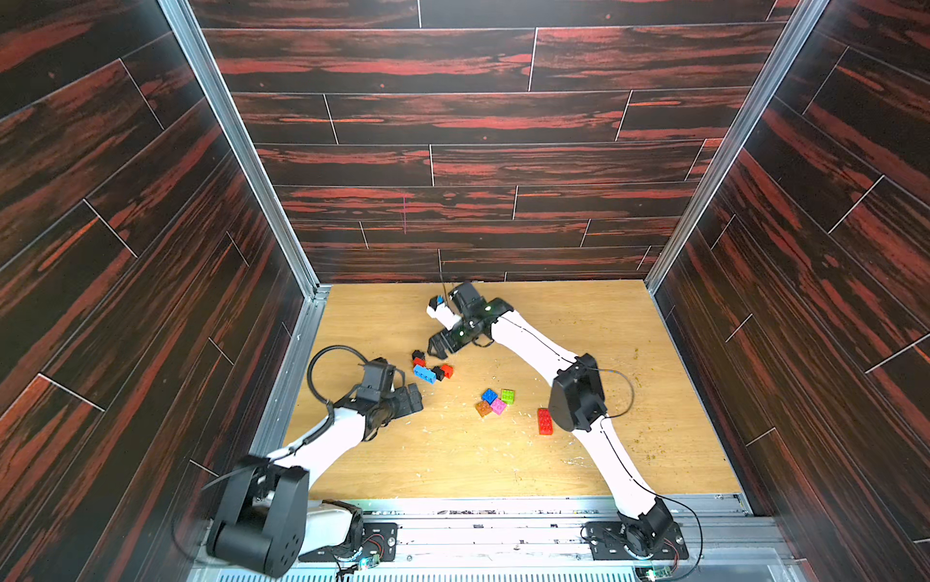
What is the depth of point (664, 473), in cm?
85.4
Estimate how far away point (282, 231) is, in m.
1.040
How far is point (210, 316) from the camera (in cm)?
78.2
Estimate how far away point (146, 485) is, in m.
0.621
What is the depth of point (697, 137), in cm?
86.4
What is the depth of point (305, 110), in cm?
81.0
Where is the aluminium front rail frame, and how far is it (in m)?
(544, 540), 0.764 m
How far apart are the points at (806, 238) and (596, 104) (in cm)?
50.0
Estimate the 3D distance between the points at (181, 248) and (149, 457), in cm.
38.9
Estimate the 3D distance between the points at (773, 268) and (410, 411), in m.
0.852
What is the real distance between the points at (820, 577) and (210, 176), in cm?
149.4
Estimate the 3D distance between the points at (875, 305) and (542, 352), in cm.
53.3
